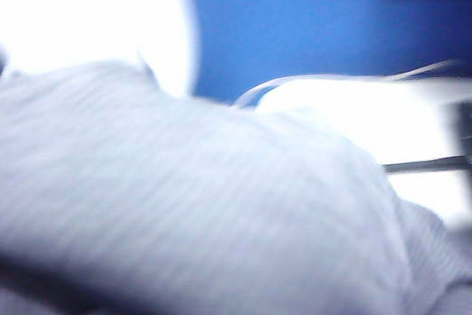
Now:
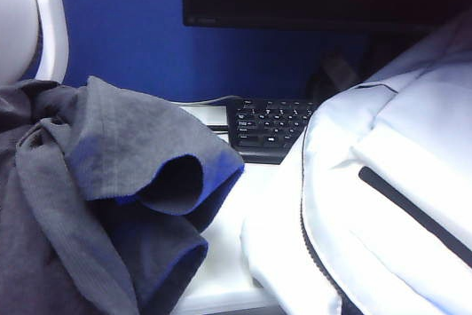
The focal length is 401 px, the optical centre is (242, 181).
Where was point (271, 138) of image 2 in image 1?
out of view
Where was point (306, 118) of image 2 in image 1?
out of view
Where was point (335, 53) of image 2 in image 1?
out of view
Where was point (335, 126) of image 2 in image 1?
out of view
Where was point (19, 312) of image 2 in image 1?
out of view
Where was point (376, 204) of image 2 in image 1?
out of view
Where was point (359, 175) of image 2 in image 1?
out of view
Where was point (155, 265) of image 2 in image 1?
out of view
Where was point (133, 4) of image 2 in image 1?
out of view
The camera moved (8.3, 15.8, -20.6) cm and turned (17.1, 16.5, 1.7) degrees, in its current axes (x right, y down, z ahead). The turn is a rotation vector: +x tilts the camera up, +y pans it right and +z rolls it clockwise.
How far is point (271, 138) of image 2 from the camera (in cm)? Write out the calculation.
Match in image 1: out of view, so can't triangulate
Depth by eye ≈ 46.6 cm
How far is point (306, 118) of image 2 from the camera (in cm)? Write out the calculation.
Match in image 1: out of view, so can't triangulate
Depth by eye ≈ 50.8 cm
